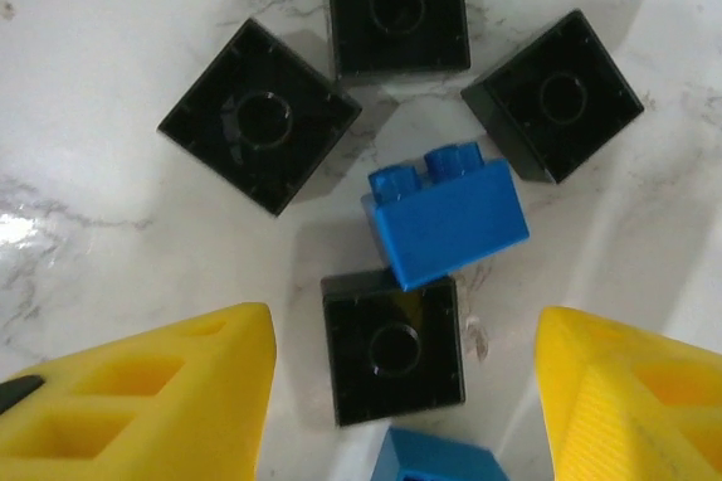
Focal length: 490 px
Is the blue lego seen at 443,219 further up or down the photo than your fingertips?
Up
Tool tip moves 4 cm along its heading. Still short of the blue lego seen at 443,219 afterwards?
No
